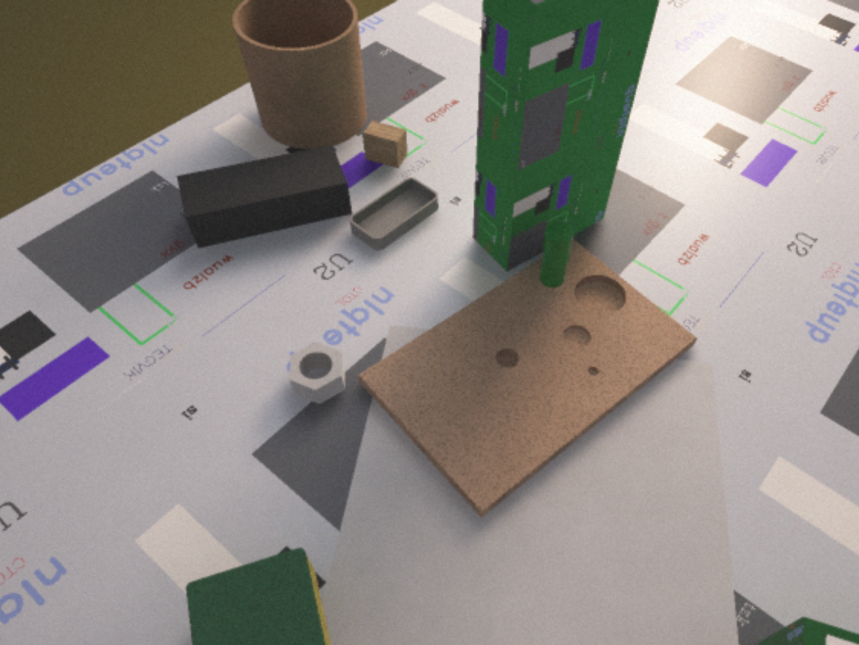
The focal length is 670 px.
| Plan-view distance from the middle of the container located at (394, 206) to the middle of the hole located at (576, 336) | 177 millimeters |
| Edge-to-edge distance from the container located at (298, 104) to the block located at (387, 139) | 23 millimeters |
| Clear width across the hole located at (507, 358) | 16 millimeters |
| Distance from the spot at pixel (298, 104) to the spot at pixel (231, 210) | 112 millimeters |
